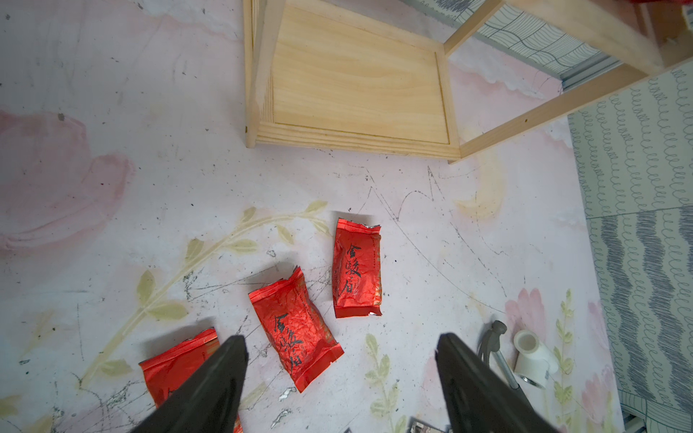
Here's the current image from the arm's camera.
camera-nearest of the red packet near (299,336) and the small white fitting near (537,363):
red packet
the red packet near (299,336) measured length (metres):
0.09
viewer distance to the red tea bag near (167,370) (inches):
8
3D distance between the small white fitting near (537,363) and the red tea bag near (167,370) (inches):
18
